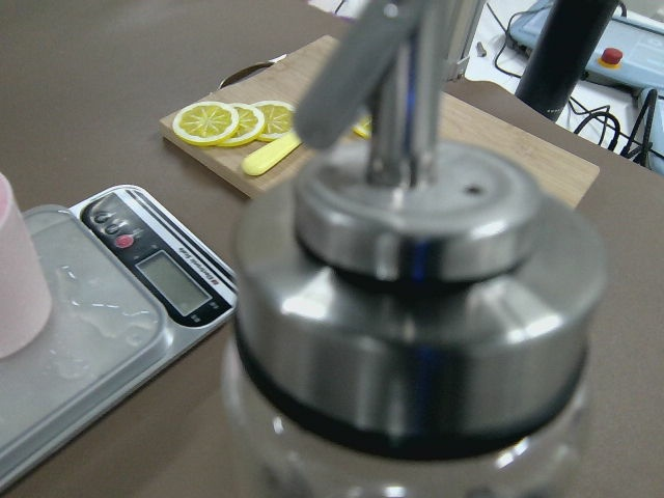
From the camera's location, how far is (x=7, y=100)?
1.486 feet

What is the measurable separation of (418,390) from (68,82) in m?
0.472

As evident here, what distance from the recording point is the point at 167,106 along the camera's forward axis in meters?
0.467

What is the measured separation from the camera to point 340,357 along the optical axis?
181 millimetres

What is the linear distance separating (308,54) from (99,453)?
42.4 centimetres

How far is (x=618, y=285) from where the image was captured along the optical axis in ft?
1.212

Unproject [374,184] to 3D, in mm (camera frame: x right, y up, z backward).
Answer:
(17, 26, -198)

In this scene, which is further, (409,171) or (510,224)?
(510,224)

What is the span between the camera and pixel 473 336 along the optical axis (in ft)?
0.629

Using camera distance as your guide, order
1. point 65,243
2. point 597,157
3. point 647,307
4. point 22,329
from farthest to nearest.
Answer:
point 597,157 > point 647,307 > point 65,243 > point 22,329

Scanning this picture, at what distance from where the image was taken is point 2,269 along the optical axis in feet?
0.693

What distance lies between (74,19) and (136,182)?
0.996ft

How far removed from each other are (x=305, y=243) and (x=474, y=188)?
88 mm

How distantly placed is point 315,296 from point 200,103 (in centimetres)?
30.7

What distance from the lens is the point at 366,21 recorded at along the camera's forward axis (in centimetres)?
15.0

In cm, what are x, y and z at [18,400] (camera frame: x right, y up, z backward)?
(-15.8, -7.7, -23.9)

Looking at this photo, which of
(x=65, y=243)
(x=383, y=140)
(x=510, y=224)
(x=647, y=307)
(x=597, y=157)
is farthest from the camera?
(x=597, y=157)

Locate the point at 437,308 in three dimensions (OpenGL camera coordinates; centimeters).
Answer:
(4.2, -2.4, -19.2)

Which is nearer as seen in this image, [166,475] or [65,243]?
[166,475]

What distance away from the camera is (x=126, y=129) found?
17.32 inches

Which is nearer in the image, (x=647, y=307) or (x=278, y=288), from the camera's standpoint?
(x=278, y=288)

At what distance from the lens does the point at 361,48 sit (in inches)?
5.91

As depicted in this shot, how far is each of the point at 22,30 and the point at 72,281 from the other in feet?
1.350
